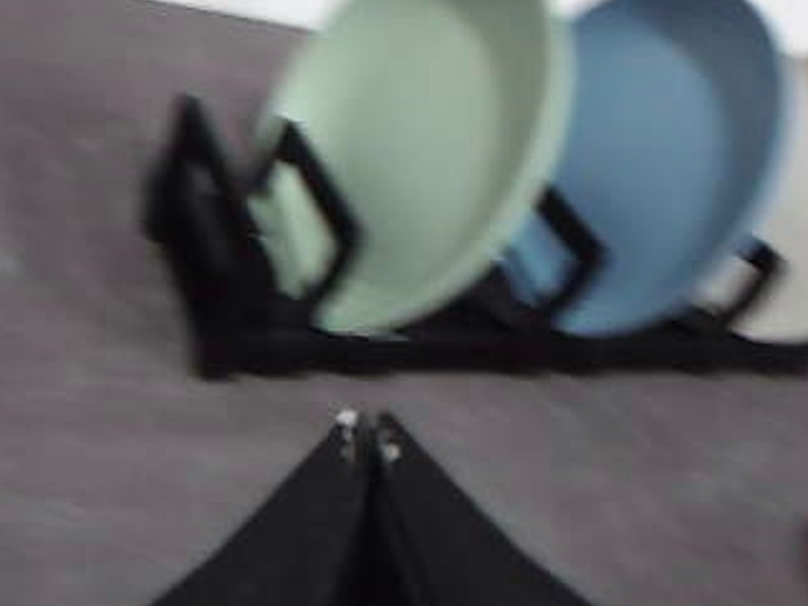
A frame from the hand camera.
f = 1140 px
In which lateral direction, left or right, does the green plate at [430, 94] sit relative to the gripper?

right

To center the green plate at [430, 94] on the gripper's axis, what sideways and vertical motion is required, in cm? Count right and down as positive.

3.1, 6.9

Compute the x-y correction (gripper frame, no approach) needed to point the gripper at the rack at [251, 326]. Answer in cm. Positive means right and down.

-5.2, 15.3

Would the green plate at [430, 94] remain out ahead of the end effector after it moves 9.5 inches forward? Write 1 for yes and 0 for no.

1

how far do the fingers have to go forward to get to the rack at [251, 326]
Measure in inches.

13.8

